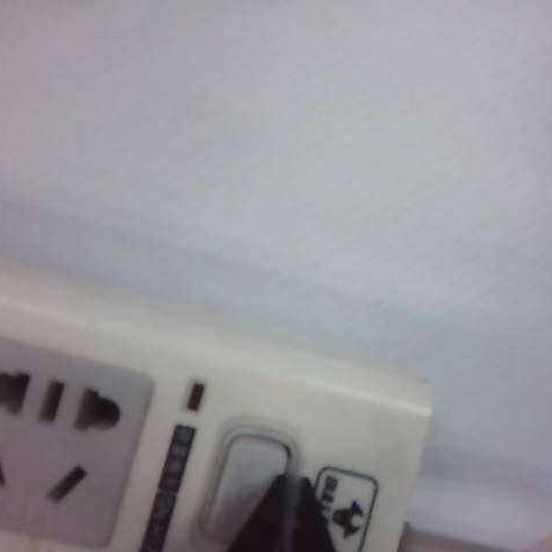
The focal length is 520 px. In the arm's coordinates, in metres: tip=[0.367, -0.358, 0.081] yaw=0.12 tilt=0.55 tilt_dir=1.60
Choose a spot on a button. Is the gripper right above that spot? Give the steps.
Button: pixel (255, 459)
Going straight down, the gripper lands at: (294, 468)
Error right in the image ≈ -0.008 m
Error up in the image ≈ 0.002 m
Image right, in the arm's axes = (cos(yaw), sin(yaw)) = (cos(0.12), sin(0.12)) = (0.993, 0.120)
Image up, in the arm's axes = (-sin(yaw), cos(yaw)) = (-0.120, 0.993)
Move = error right · image right + error up · image up = -0.008 · (0.993, 0.120) + 0.002 · (-0.120, 0.993) = (-0.008, 0.001) m
Goal = tip + move = (0.367, -0.358) + (-0.008, 0.001) = (0.359, -0.357) m
Length of the move = √((-0.008)² + 0.001²) = 0.008 m
Lined up (within 0.02 m)? 0.008 < 0.02, so yes
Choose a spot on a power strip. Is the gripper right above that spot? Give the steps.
Power strip: pixel (132, 428)
Going straight down, the gripper lands at: (294, 468)
Error right in the image ≈ -0.031 m
Error up in the image ≈ 0.009 m
Image right, in the arm's axes = (cos(yaw), sin(yaw)) = (cos(0.12), sin(0.12)) = (0.993, 0.120)
Image up, in the arm's axes = (-sin(yaw), cos(yaw)) = (-0.120, 0.993)
Move = error right · image right + error up · image up = -0.031 · (0.993, 0.120) + 0.009 · (-0.120, 0.993) = (-0.032, 0.005) m
Goal = tip + move = (0.367, -0.358) + (-0.032, 0.005) = (0.335, -0.353) m
Length of the move = √((-0.032)² + 0.005²) = 0.032 m
Lined up (within 0.02 m)? 0.032 ≥ 0.02, so no
